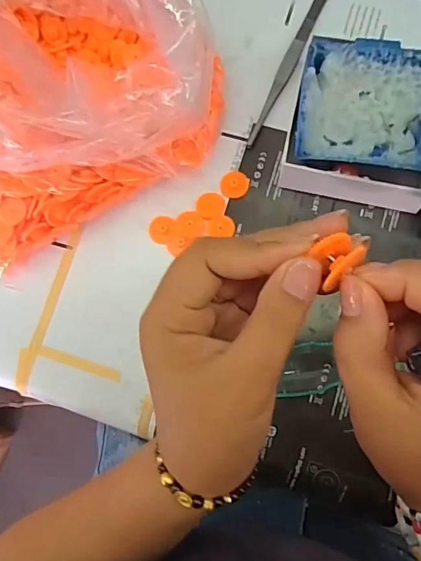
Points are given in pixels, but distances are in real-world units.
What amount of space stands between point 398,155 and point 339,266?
205 mm

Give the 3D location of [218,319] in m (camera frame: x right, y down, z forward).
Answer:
(0.004, 0.018, 0.214)

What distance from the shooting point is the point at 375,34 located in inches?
15.15

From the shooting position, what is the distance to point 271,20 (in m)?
0.392

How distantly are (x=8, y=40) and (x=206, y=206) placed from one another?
19.5 centimetres

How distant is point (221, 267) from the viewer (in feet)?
0.601

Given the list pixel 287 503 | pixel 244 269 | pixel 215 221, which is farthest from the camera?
pixel 287 503

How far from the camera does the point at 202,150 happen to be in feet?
1.148

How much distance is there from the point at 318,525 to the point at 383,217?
0.252m

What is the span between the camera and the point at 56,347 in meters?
0.357

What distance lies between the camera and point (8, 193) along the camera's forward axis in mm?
333

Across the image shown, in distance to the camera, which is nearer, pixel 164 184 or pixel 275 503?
pixel 164 184

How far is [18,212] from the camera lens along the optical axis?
1.112ft

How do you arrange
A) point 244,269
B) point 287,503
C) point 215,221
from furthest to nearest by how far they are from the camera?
point 287,503 → point 215,221 → point 244,269

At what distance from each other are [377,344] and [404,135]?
0.759 ft

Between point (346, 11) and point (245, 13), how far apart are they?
0.275ft

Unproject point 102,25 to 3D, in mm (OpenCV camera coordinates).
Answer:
(-84, -199, 369)

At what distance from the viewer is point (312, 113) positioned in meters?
0.337

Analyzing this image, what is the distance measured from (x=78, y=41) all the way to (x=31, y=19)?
4.0 centimetres

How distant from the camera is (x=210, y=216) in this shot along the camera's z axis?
359mm

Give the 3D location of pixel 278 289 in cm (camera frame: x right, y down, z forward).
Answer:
(2.7, 0.4, 17.7)

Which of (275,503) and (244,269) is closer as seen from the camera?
(244,269)

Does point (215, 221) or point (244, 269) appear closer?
point (244, 269)
